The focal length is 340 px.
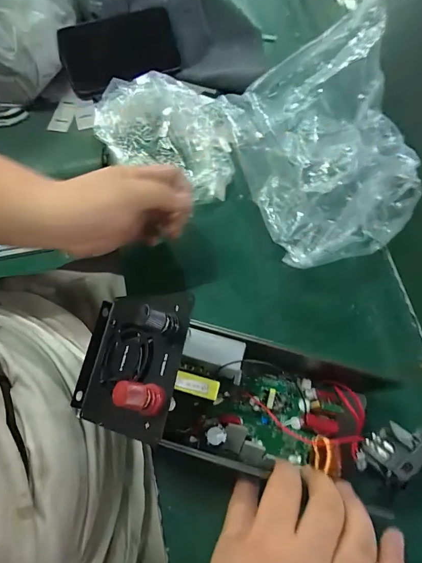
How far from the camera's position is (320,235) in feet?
1.17

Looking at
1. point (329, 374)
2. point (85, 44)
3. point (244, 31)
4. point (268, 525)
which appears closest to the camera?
point (268, 525)

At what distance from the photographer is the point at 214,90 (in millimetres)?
474

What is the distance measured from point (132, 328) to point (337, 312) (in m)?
0.22

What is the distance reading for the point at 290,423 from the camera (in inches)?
11.78

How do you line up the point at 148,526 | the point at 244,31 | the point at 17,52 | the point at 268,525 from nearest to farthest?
1. the point at 268,525
2. the point at 148,526
3. the point at 17,52
4. the point at 244,31

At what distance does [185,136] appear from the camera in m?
0.43

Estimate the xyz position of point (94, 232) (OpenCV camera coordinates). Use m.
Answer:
(-0.098, -0.039, 0.284)

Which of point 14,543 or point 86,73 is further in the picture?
point 86,73

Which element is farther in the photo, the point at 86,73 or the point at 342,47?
the point at 86,73

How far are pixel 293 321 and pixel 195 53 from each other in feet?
1.28

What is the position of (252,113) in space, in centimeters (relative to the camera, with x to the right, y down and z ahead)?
(4.5, -18.9, 42.5)

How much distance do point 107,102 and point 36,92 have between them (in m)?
0.10

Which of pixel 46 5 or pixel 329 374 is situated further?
pixel 46 5

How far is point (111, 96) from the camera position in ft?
1.39

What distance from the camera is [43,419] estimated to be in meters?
0.26

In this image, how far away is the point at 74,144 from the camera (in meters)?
0.44

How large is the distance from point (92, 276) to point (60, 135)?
0.618 feet

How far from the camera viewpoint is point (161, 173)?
0.30 m

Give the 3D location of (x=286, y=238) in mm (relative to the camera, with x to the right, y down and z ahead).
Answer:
(73, -40, 350)

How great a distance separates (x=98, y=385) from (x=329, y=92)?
0.43 metres

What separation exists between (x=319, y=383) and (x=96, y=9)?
510mm

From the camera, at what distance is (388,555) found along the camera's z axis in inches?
7.74
